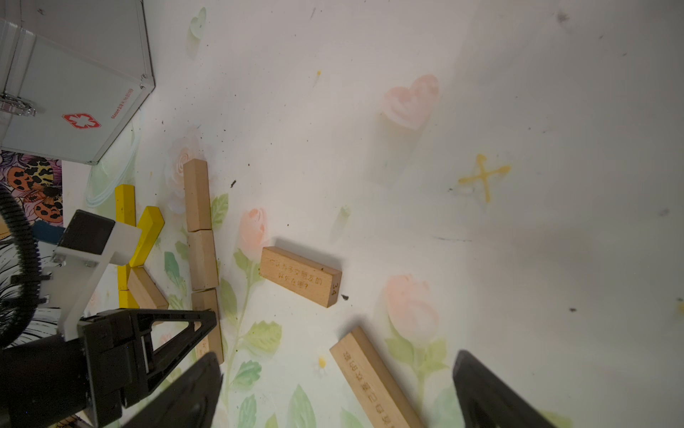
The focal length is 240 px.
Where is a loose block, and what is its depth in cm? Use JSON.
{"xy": [373, 381], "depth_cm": 16.1}
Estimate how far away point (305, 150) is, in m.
0.210
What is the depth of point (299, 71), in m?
0.215
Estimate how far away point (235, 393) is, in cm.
25.3
